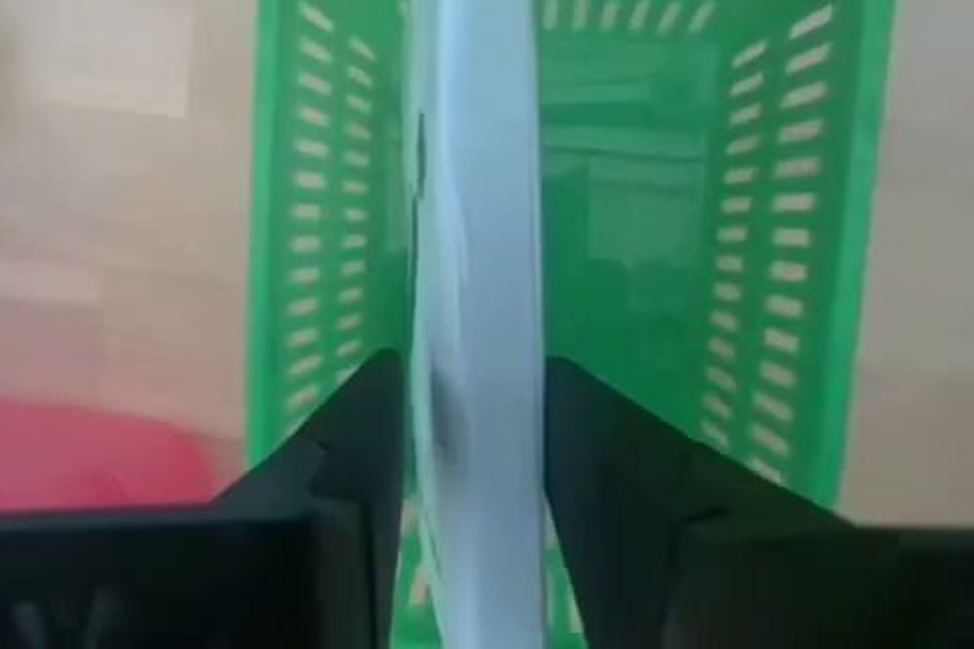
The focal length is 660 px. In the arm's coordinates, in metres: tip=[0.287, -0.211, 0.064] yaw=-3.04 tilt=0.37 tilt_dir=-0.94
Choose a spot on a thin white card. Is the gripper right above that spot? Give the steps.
Thin white card: pixel (469, 224)
Where the gripper would land: (492, 392)
Offset right in the picture ≈ -0.002 m
Offset up in the picture ≈ 0.027 m
Picture right, in the arm's axes = (cos(yaw), sin(yaw)) = (cos(-3.04), sin(-3.04)) = (-0.995, -0.101)
Picture up, in the arm's axes = (-sin(yaw), cos(yaw)) = (0.101, -0.995)
Move = offset right × picture right + offset up × picture up = -0.002 × (-0.995, -0.101) + 0.027 × (0.101, -0.995) = (0.005, -0.027) m
Target = tip + move = (0.287, -0.211) + (0.005, -0.027) = (0.292, -0.238) m
Length of the move = √(0.005² + (-0.027)²) = 0.027 m
Lined up (within 0.02 m)? 0.027 ≥ 0.02, so no
